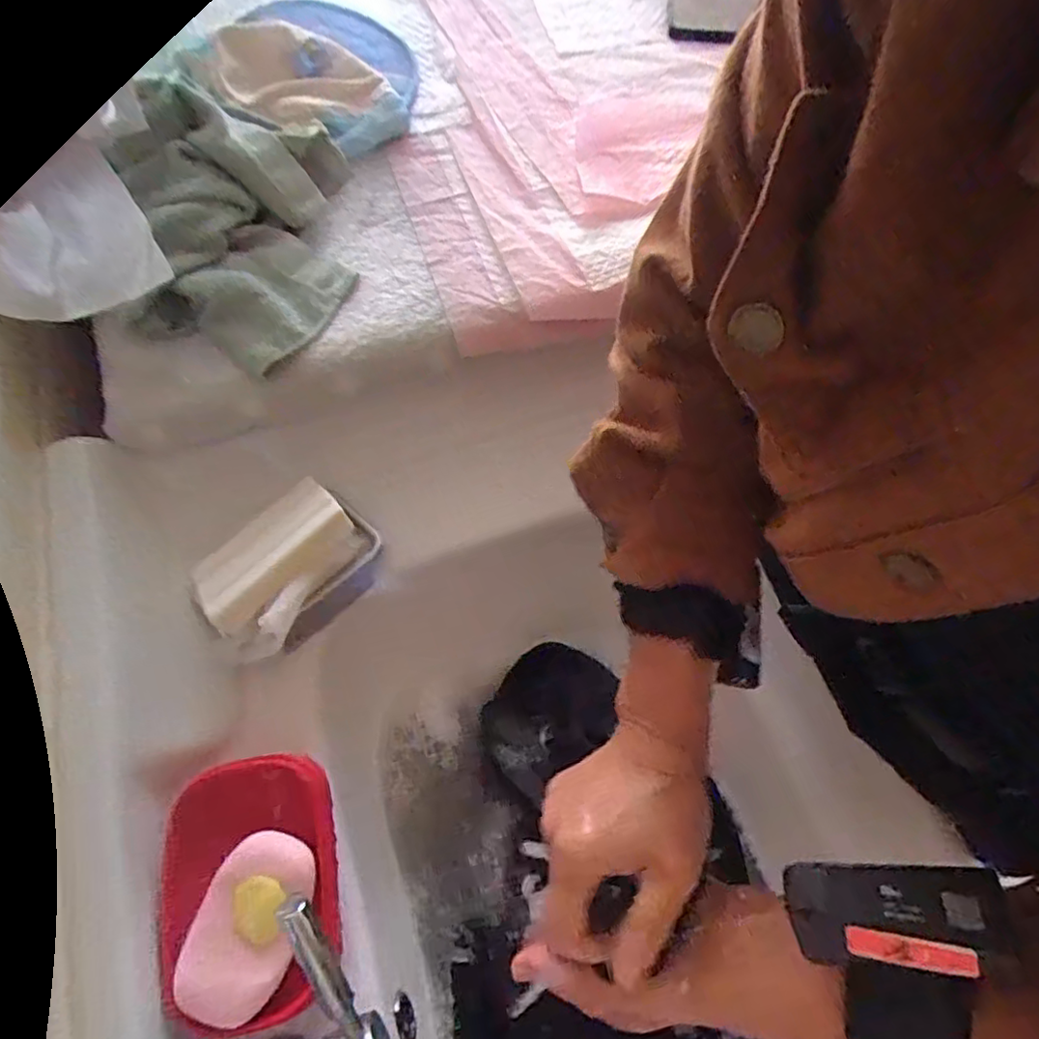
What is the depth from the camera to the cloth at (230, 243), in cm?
44.1
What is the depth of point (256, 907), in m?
0.32
